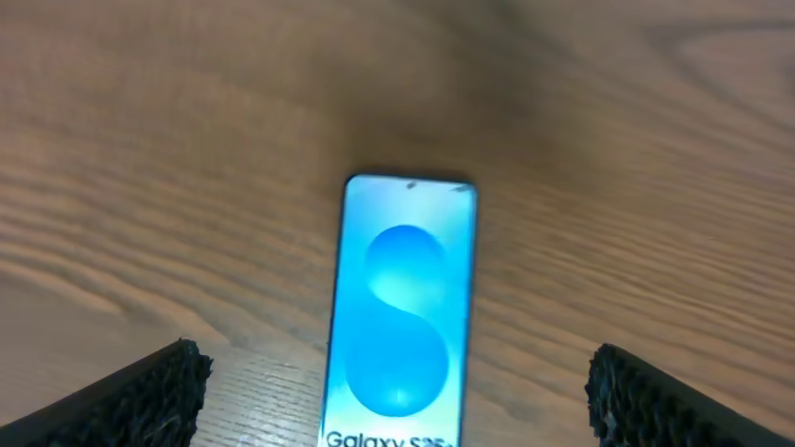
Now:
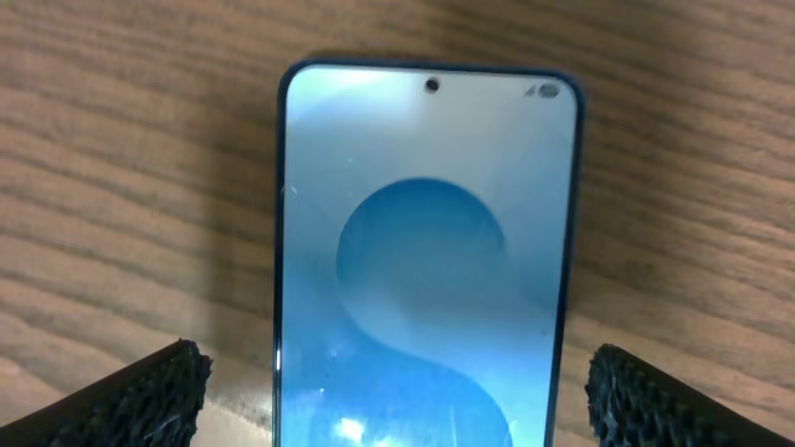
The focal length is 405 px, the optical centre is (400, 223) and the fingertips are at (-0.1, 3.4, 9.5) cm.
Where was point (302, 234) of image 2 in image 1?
[349, 250]
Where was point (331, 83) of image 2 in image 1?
[366, 183]
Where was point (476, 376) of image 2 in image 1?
[427, 321]
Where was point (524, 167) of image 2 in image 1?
[450, 221]
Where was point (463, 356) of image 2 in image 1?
[423, 308]
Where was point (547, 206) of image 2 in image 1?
[460, 237]
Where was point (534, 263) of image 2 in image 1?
[455, 265]
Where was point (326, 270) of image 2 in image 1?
[359, 267]
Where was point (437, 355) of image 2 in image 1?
[410, 308]
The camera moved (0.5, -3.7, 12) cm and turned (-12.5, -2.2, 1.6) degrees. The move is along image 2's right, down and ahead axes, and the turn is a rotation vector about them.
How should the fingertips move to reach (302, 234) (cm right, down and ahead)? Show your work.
Same point in image 1: (349, 250)
Lens distortion: small
Without the rotation = (349, 250) rotated by (12.5, 2.2, -1.6) degrees = (364, 162)
Disparity in y = 162 - 234 = -72 px
Pixels from centre = 162 - 223 = -61 px
Depth = (focal length * move down - pixels from centre * move ahead) / disparity = (405 * (-3.7) - (-61) * 12) / (-72) = (-1498.5 - (-732)) / (-72) = -766.5 / (-72) = 10.6 cm
Right of the camera = (x - centre x) * depth / focal length = (302 - 400) * 10.6 / 405 = -2.6 cm
Down from the camera = (y - centre y) * depth / focal length = (234 - 223) * 10.6 / 405 = 0.3 cm
From the fingertips = (right, down, depth) - fingertips = (-2.6, 0.3, 10.6) - (-0.1, 3.4, 9.5) = (-2.5, -3.1, 1.1) cm
Is that point where the fingertips would close? no
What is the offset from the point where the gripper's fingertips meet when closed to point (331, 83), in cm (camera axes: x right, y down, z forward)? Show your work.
Same point in image 1: (366, 183)
Lens distortion: small
Without the rotation = (366, 183) rotated by (12.5, 2.2, -1.6) degrees = (378, 91)
Disparity in x = 378 - 331 = 47 px
Pixels from centre = 378 - 400 = -22 px
Depth = (focal length * move right - pixels from centre * move ahead) / disparity = (405 * 0.5 - (-22) * 12) / 47 = (202.5 - (-264)) / 47 = 466.5 / 47 = 9.9 cm
Right of the camera = (x - centre x) * depth / focal length = (331 - 400) * 9.9 / 405 = -1.7 cm
Down from the camera = (y - centre y) * depth / focal length = (83 - 223) * 9.9 / 405 = -3.4 cm
From the fingertips = (right, down, depth) - fingertips = (-1.7, -3.4, 9.9) - (-0.1, 3.4, 9.5) = (-1.6, -6.8, 0.4) cm
Is that point where the fingertips would close? no
